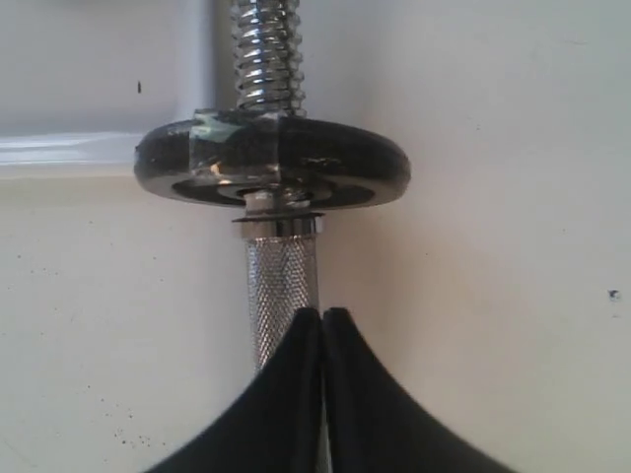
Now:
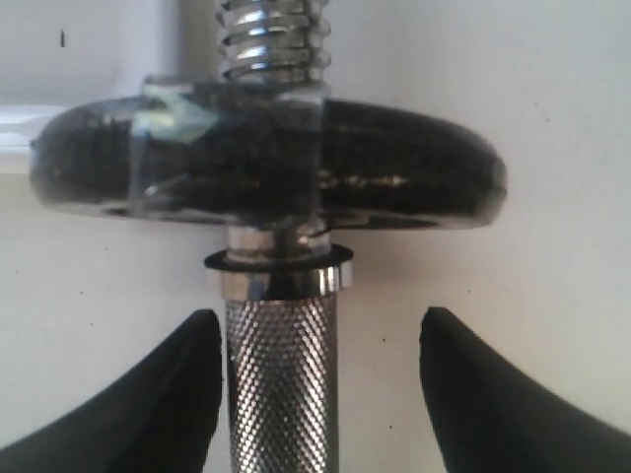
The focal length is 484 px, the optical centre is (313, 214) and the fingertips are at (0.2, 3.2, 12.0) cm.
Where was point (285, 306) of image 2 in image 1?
[279, 243]
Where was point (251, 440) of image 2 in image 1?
[263, 326]
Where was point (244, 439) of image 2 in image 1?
[258, 327]
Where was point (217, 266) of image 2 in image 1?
[239, 221]
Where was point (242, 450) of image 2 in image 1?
[256, 336]
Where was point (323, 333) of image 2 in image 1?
[304, 261]
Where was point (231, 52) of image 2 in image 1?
[243, 93]
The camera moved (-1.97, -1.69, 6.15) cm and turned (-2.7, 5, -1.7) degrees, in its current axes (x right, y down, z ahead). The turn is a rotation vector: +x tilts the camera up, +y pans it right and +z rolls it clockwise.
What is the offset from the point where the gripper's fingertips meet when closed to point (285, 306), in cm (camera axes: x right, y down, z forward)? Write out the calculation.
In image 1: (279, 243)
Lens distortion: small
Without the rotation = (279, 243) rotated by (2.7, -5, 1.7) degrees = (236, 219)
Parallax in y = 219 - 306 = -87 px
Pixels from centre = 219 - 214 = 5 px
Depth = (focal length · move down - pixels from centre · move ahead) / parallax = (484 · (-1.69) - 5 · 6.15) / (-87) = (-817.96 - 30.75) / (-87) = -848.71 / (-87) = 9.8 cm
Right of the camera = (x - centre x) · depth / focal length = (285 - 313) · 9.8 / 484 = -0.6 cm
Down from the camera = (y - centre y) · depth / focal length = (306 - 214) · 9.8 / 484 = 1.9 cm
From the fingertips = (right, down, depth) - fingertips = (-0.6, 1.9, 9.8) - (0.2, 3.2, 12.0) = (-0.8, -1.3, -2.2) cm
Between the fingers? no
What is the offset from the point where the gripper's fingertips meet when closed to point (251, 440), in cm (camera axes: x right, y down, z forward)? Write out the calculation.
In image 1: (263, 326)
Lens distortion: small
Without the rotation = (263, 326) rotated by (2.7, -5, 1.7) degrees = (218, 301)
Parallax in y = 301 - 440 = -139 px
Pixels from centre = 301 - 214 = 87 px
Depth = (focal length · move down - pixels from centre · move ahead) / parallax = (484 · (-1.69) - 87 · 6.15) / (-139) = (-817.96 - 535.05) / (-139) = -1353.01 / (-139) = 9.7 cm
Right of the camera = (x - centre x) · depth / focal length = (251 - 313) · 9.7 / 484 = -1.2 cm
Down from the camera = (y - centre y) · depth / focal length = (440 - 214) · 9.7 / 484 = 4.5 cm
From the fingertips = (right, down, depth) - fingertips = (-1.2, 4.5, 9.7) - (0.2, 3.2, 12.0) = (-1.4, 1.3, -2.3) cm
Between the fingers? maybe
